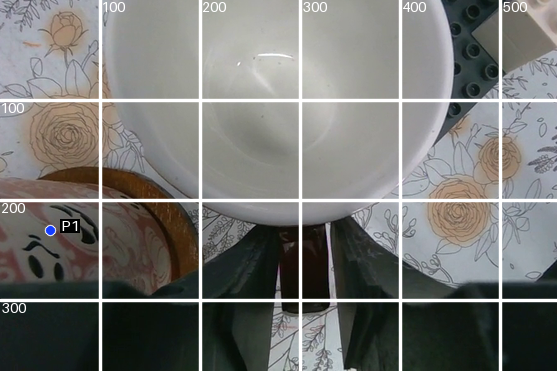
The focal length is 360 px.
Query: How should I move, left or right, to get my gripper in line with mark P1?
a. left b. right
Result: a.
